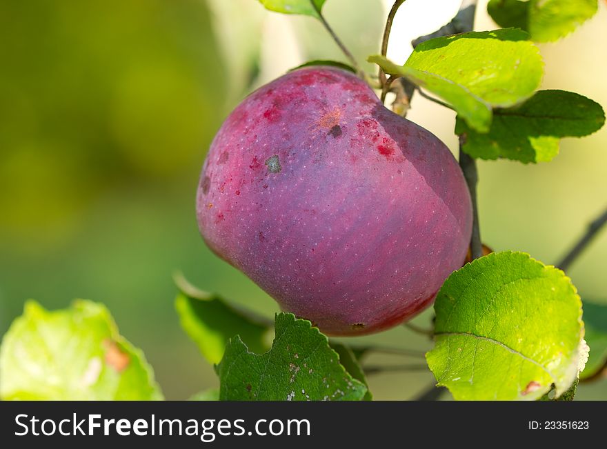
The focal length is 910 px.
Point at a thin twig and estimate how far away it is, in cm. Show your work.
Location: (472, 188)
Edges: (462, 136), (477, 257)
Apparent span = √((477 - 462)² + (257 - 136)²) = 122 px
True span ≈ 3.8 cm
Distance from the camera = focal length × true span / apparent span = 910 × 3.8 / 122 = 28.3 cm
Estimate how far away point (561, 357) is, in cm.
22.1
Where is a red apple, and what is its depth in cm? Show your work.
Location: (333, 203)
Edges: (225, 120), (441, 283)
Apparent span = √((441 - 225)² + (283 - 120)²) = 271 px
True span ≈ 7.6 cm
Distance from the camera = focal length × true span / apparent span = 910 × 7.6 / 271 = 25.5 cm
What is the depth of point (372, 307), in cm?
26.2
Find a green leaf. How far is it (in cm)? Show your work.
Location: (474, 72)
Edges: (369, 59), (541, 73)
Apparent span = √((541 - 369)² + (73 - 59)²) = 173 px
True span ≈ 4.3 cm
Distance from the camera = focal length × true span / apparent span = 910 × 4.3 / 173 = 22.6 cm
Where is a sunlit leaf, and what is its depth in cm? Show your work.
Location: (506, 330)
Edges: (428, 362), (579, 298)
Apparent span = √((579 - 428)² + (362 - 298)²) = 164 px
True span ≈ 4.3 cm
Distance from the camera = focal length × true span / apparent span = 910 × 4.3 / 164 = 23.9 cm
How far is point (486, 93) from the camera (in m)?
0.223
